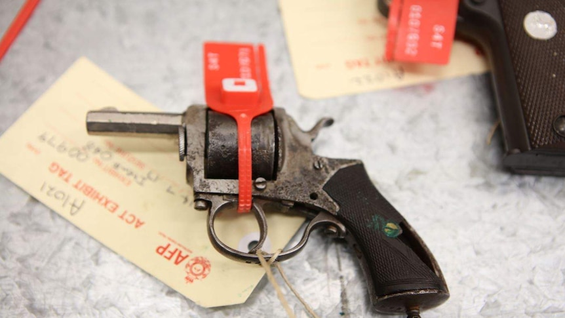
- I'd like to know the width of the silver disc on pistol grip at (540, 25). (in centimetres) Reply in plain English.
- Edge to edge, the silver disc on pistol grip at (540, 25) spans 1.5 cm.
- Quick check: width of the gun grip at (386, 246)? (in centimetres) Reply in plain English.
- To fit around the gun grip at (386, 246), the fingers should spread 2.8 cm.
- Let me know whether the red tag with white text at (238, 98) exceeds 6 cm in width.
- No
